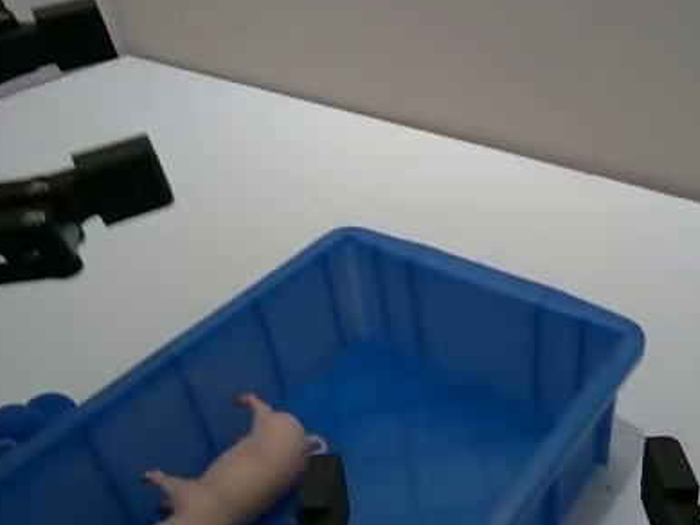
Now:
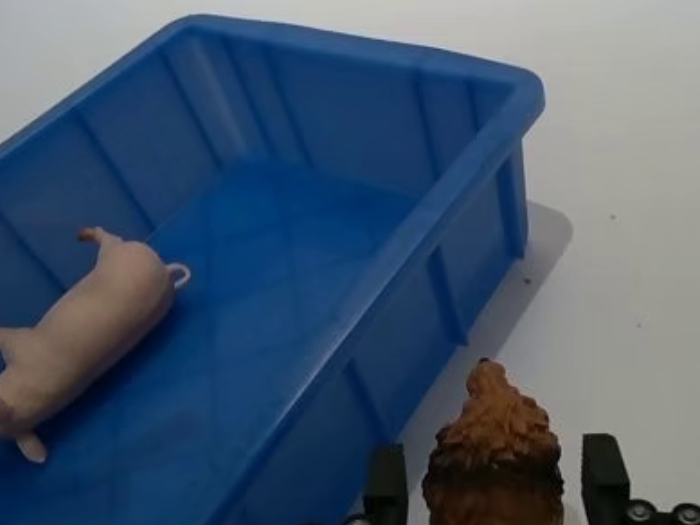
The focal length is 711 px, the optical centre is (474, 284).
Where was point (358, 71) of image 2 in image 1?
[488, 296]
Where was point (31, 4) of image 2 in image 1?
[174, 166]
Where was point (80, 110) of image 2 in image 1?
[258, 300]
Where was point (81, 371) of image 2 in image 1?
[235, 524]
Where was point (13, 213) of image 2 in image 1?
[195, 379]
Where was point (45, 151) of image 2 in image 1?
[228, 331]
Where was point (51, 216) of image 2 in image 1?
[219, 383]
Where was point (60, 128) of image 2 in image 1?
[242, 313]
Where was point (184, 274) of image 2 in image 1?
[321, 446]
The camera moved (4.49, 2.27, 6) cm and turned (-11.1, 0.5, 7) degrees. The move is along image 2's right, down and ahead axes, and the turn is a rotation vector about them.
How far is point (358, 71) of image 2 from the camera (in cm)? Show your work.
In image 1: (488, 296)
Lens distortion: small
Corrected for the turn = (488, 296) rotated by (11.1, -0.5, -7) degrees = (475, 156)
Parallax in x = 475 - 358 = 117 px
Pixels from centre = 475 - 474 = 1 px
Depth = (focal length * move right - pixels from centre * move ahead) / parallax = (711 * 4.49 - 1 * 6) / 117 = (3192.39 - 6) / 117 = 3186.39 / 117 = 27.2 cm
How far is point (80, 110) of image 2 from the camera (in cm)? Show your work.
In image 1: (258, 300)
Lens distortion: small
Corrected for the turn = (258, 300) rotated by (11.1, -0.5, -7) degrees = (244, 188)
Parallax in x = 244 - 80 = 164 px
Pixels from centre = 244 - 474 = -230 px
Depth = (focal length * move right - pixels from centre * move ahead) / parallax = (711 * 4.49 - (-230) * 6) / 164 = (3192.39 - (-1380)) / 164 = 4572.39 / 164 = 27.9 cm
